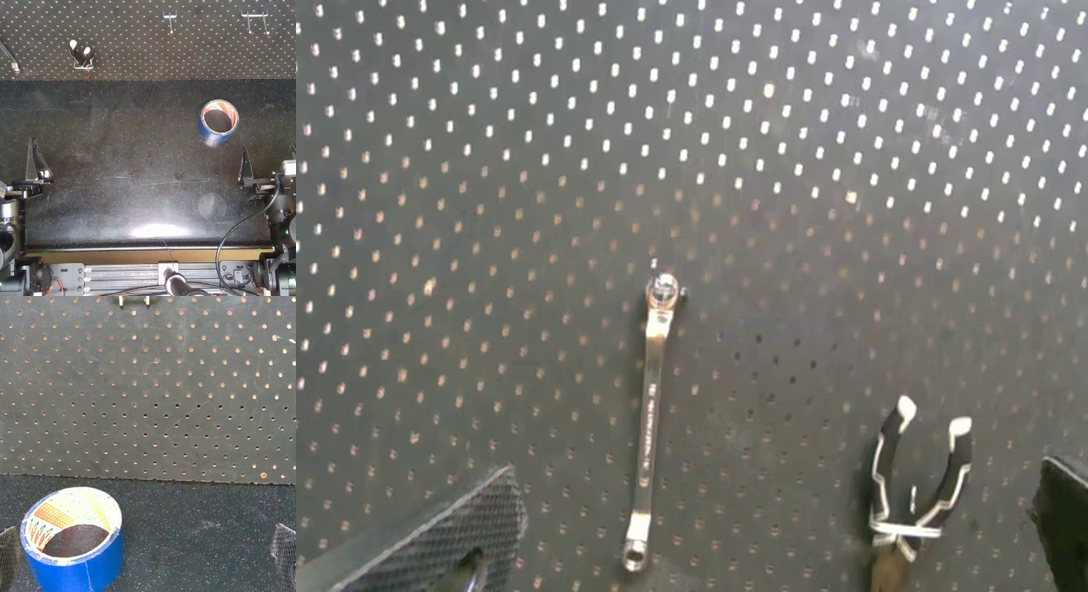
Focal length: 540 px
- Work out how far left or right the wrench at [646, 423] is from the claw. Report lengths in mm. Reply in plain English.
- The lateral offset of the wrench at [646, 423] from the gripper fingertips is 91 millimeters left.
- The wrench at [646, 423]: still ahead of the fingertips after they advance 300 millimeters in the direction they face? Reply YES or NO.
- NO.
